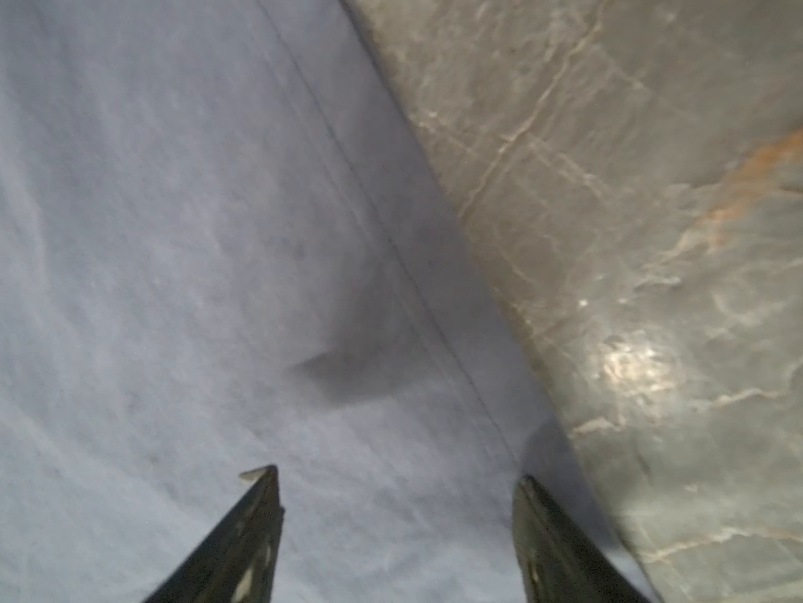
Straight-line range from the fingertips to the cloth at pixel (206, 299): 81mm.
